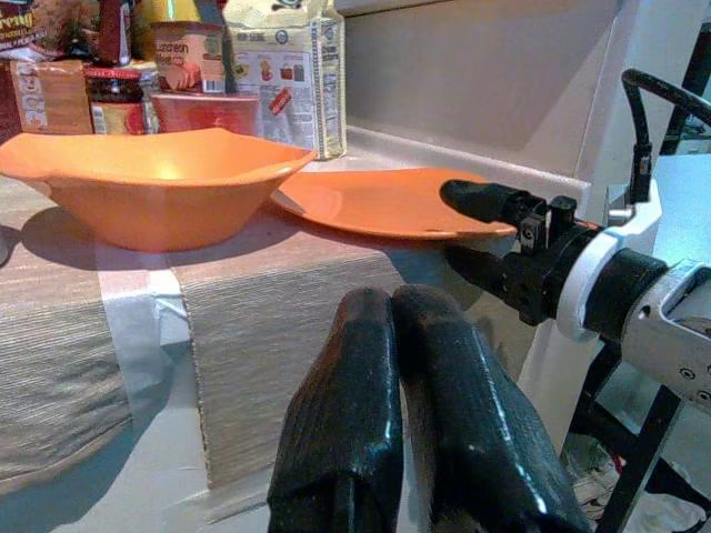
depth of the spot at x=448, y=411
Depth: 62 millimeters.
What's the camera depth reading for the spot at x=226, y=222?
The camera is 263 millimeters from the spot at x=226, y=222.
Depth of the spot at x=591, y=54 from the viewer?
Depth: 356 millimeters.
